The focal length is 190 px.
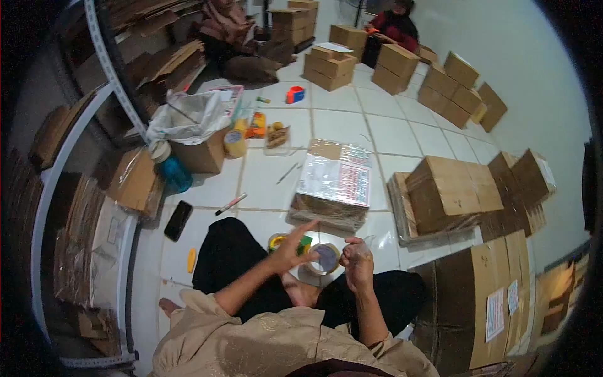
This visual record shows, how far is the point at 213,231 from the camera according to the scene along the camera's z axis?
52.9cm

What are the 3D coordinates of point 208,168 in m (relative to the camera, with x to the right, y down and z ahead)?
(-0.383, -0.076, 0.725)

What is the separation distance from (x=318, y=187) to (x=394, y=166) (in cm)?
50.9

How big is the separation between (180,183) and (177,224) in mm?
167

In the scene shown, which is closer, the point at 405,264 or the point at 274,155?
the point at 405,264

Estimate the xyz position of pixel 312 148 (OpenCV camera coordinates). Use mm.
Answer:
(34, -131, 650)

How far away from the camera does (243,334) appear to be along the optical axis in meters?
0.21

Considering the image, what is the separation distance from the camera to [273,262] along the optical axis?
1.245 feet

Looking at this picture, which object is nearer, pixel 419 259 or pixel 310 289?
pixel 310 289

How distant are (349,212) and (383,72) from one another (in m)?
1.11

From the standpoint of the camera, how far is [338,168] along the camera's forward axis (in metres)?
0.60

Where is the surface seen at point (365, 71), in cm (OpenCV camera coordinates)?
(48.0, -87.8, 122.3)

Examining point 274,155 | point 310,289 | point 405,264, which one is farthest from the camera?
point 274,155

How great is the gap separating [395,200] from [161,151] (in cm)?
90.3

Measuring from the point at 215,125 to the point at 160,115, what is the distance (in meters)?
0.25

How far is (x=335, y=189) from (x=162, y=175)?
2.057ft

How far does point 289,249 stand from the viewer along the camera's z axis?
38.7 cm

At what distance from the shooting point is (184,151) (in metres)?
0.61

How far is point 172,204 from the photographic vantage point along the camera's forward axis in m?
0.68

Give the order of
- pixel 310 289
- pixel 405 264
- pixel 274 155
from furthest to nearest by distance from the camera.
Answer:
pixel 274 155
pixel 405 264
pixel 310 289

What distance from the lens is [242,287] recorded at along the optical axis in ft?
1.19

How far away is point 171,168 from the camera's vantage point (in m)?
0.61
